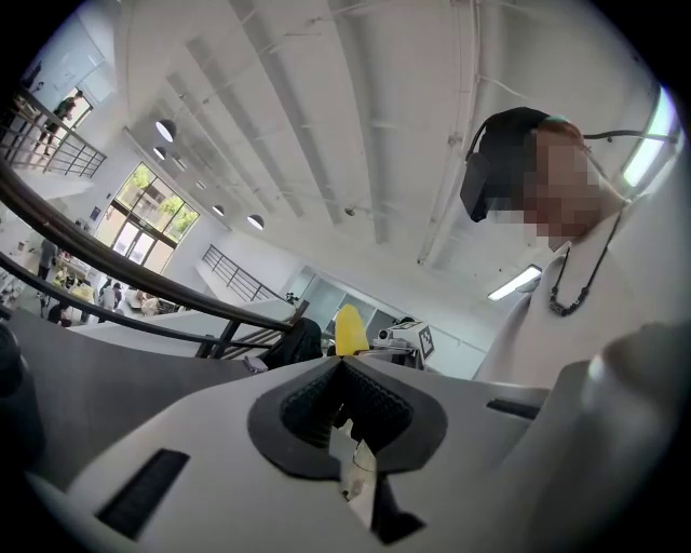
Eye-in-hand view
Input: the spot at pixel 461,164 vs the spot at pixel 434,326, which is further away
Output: the spot at pixel 434,326
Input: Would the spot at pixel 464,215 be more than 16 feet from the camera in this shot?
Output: no
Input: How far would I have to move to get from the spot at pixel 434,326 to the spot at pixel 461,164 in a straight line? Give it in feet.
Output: 10.6 feet
